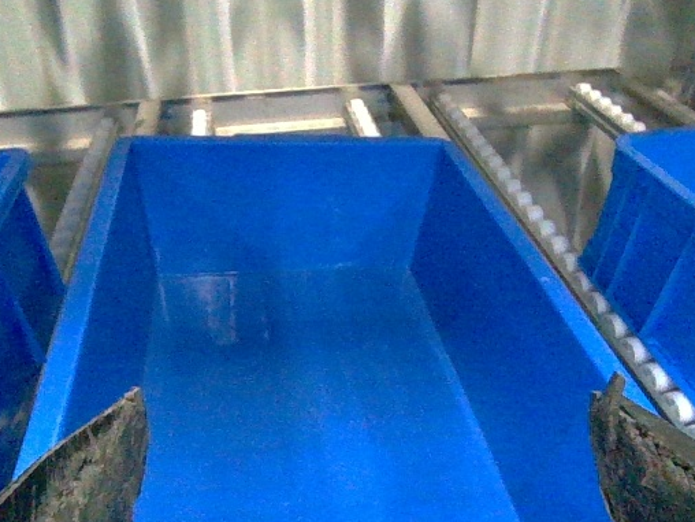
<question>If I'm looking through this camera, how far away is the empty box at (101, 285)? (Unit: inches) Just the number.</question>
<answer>15.7</answer>
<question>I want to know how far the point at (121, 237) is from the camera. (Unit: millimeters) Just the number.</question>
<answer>480</answer>
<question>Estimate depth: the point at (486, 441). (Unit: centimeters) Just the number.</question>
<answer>48.0</answer>
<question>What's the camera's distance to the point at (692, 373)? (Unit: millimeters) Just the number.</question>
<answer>515</answer>
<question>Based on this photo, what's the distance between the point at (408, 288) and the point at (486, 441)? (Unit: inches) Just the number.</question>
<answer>9.1</answer>
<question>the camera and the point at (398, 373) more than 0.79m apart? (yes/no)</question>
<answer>No</answer>
